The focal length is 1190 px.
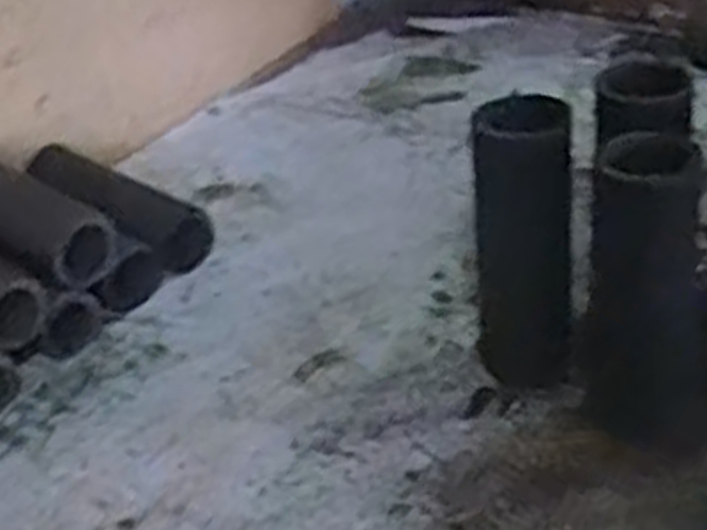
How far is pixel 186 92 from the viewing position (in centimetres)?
109.8

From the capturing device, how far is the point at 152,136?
42.02 inches

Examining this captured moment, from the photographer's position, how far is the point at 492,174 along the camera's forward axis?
0.70 m

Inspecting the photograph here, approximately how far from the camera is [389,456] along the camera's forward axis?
725 mm

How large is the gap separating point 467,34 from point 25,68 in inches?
17.94

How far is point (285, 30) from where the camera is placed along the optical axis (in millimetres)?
1185

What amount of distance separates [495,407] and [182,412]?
0.661ft

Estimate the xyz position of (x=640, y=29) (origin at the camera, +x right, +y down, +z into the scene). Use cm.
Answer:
(26.0, -21.4, 110.9)

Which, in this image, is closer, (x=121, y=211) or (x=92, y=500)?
(x=92, y=500)

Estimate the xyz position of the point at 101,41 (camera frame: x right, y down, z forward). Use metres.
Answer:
(-0.215, -0.191, 1.011)

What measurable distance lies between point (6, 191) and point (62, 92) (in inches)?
4.98

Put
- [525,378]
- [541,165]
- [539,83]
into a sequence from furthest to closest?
[539,83]
[525,378]
[541,165]

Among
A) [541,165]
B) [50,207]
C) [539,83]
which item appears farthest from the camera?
[539,83]

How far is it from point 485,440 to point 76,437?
0.863ft

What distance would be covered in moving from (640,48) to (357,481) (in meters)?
0.57

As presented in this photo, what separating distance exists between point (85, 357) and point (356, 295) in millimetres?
199

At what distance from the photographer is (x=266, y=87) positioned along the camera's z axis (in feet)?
3.63

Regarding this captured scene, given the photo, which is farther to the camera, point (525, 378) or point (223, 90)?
point (223, 90)

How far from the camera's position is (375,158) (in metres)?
1.02

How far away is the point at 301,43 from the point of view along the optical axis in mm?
1198

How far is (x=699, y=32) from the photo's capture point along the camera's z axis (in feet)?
3.47

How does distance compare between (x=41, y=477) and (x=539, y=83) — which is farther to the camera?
(x=539, y=83)

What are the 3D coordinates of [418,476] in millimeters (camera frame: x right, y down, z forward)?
(38, 125, 708)
